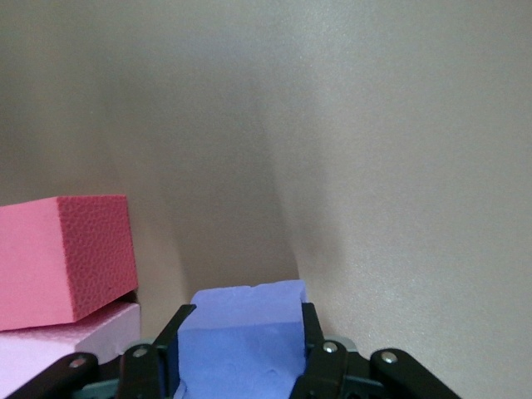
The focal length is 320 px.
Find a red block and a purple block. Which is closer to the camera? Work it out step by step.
Red block: pixel (67, 258), depth ~ 14.7 cm
Purple block: pixel (243, 337), depth ~ 12.1 cm
Compare the depths: 12.1 < 14.7
Closer to the camera: purple block
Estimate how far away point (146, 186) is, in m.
0.204
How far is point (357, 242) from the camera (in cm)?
18.8
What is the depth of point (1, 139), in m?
0.216
